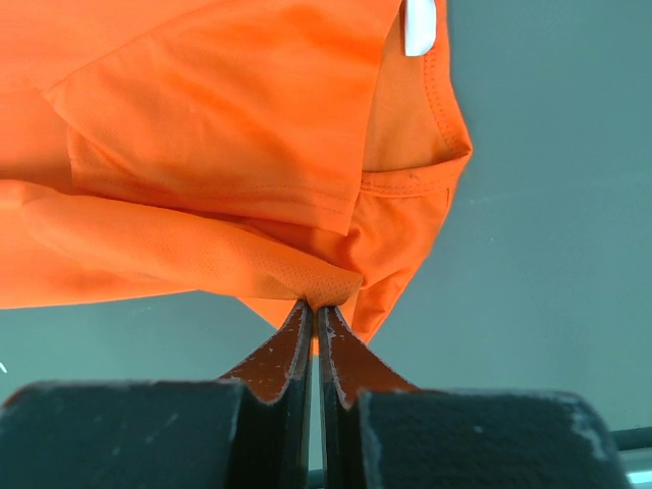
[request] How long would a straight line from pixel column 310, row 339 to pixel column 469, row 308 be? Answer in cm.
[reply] It's about 17 centimetres.
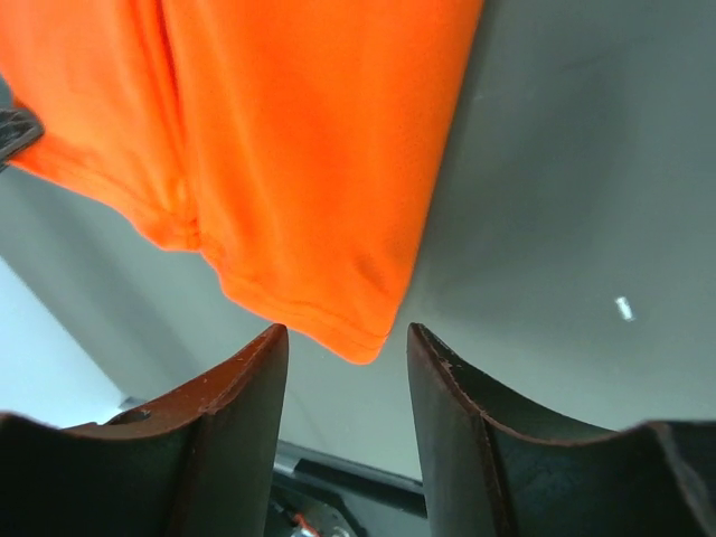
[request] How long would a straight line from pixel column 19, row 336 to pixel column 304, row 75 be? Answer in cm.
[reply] It's about 56 centimetres.
